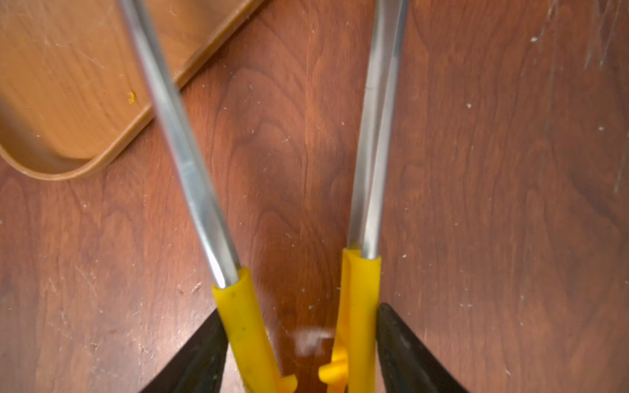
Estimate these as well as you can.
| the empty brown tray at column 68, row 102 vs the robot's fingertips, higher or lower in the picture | Higher |
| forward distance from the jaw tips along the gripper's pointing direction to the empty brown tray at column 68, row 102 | 6.2 centimetres |
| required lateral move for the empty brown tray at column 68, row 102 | Left |
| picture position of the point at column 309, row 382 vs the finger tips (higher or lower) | Lower |
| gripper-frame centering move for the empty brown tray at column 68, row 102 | Left by 12.7 centimetres, up by 7.6 centimetres |
